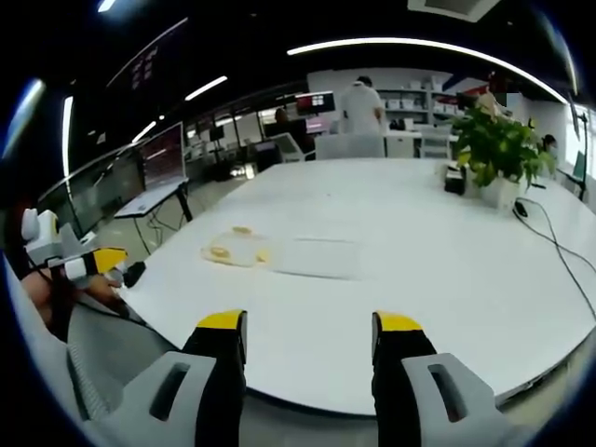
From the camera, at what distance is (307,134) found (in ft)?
8.133

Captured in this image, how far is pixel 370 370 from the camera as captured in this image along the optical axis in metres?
0.181

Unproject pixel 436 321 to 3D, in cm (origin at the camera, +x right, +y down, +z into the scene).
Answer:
(18.4, 13.4, 21.1)

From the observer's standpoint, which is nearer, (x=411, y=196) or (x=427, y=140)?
(x=411, y=196)

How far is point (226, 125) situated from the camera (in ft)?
15.736

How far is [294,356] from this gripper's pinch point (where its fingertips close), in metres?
0.144

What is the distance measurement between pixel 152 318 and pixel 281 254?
12.58 inches

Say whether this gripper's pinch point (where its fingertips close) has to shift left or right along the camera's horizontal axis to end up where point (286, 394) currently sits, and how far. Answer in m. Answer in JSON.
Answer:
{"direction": "left", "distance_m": 0.035}

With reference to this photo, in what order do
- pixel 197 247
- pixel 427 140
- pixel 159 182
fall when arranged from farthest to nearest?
pixel 427 140 > pixel 159 182 > pixel 197 247

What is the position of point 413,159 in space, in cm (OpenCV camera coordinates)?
(62.2, -39.1, 98.6)

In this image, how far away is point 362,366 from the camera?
0.616 ft

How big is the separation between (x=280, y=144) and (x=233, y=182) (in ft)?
7.384

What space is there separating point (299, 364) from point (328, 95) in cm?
358.6

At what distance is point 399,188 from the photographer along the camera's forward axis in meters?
0.626

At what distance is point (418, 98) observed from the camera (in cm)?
389.3

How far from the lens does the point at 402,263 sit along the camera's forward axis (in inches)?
12.97

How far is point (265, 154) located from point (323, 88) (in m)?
2.718

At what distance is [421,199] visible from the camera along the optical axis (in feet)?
1.746

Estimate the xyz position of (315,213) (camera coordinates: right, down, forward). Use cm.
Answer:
(2.5, -3.7, 55.4)

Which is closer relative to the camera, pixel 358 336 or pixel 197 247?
pixel 358 336

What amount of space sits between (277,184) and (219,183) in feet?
14.004

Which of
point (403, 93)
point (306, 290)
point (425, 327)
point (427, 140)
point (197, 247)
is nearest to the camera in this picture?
point (425, 327)

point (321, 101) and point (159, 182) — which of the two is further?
point (321, 101)

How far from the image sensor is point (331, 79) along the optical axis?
4465mm

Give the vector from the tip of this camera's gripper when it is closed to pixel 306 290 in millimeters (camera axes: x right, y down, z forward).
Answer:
(-10, 50, 189)

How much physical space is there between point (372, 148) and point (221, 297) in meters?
1.153

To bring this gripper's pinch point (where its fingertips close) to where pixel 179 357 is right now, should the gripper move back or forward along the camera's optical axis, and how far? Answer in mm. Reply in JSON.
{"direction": "back", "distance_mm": 75}
